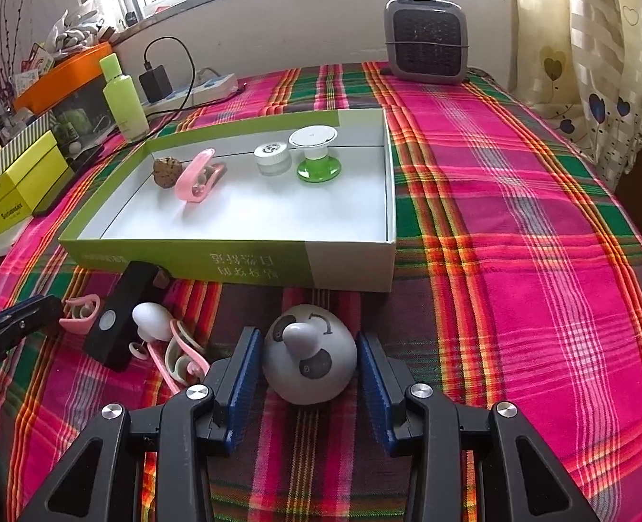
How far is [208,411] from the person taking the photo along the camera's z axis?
0.072m

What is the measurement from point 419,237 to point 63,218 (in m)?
0.398

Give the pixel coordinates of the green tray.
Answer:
(232, 255)

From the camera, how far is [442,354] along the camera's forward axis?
0.390 feet

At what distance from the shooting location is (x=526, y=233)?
154mm

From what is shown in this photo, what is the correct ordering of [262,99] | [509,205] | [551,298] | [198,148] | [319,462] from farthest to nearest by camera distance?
1. [262,99]
2. [198,148]
3. [509,205]
4. [551,298]
5. [319,462]

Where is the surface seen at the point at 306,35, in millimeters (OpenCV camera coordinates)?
(-22, -474, 482)

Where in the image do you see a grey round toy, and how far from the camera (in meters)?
[308, 360], 0.105 meters

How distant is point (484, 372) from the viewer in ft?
0.358

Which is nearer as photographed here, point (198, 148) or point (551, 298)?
point (551, 298)

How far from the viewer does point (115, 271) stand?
0.176 meters

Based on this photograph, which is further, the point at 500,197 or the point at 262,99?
the point at 262,99

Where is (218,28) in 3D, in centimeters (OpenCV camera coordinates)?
(-21.6, -50.9, 46.2)

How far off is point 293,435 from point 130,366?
99 millimetres

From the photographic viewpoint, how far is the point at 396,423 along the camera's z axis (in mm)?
70

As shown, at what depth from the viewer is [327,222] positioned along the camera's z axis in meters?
0.180

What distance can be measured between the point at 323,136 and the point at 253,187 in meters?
0.066

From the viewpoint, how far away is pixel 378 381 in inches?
3.34

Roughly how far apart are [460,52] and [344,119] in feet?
0.849
